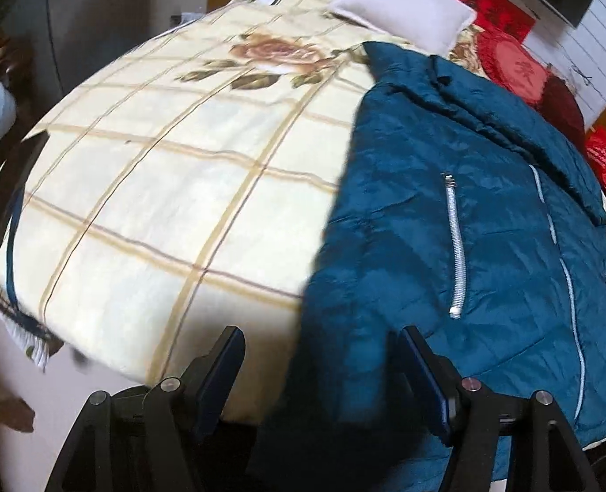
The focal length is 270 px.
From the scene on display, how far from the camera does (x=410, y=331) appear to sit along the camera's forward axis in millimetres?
101

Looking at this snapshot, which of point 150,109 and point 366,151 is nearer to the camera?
point 366,151

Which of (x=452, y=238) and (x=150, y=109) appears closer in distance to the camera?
(x=452, y=238)

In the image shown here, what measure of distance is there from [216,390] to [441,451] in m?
0.11

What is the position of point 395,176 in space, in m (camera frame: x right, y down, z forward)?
(0.070, -0.053, 0.193)

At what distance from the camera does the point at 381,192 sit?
0.18 meters

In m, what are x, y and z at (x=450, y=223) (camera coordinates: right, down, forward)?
(0.112, -0.018, 0.185)

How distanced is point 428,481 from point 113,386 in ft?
0.58

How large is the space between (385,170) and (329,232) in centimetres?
7.3

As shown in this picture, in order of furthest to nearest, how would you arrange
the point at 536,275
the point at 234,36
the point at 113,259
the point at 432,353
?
the point at 234,36, the point at 536,275, the point at 113,259, the point at 432,353

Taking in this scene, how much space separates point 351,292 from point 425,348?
4.8 cm

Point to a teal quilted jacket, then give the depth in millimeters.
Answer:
[463,237], 178 millimeters

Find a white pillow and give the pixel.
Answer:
(404, 16)

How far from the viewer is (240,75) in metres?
0.29

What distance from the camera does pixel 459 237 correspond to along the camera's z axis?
178 millimetres

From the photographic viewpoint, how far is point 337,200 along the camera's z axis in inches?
7.00

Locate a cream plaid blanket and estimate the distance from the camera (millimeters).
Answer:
[154, 175], 188 millimeters

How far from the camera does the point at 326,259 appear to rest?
0.14m

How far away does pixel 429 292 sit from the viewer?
14.4cm

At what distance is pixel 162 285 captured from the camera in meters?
0.15
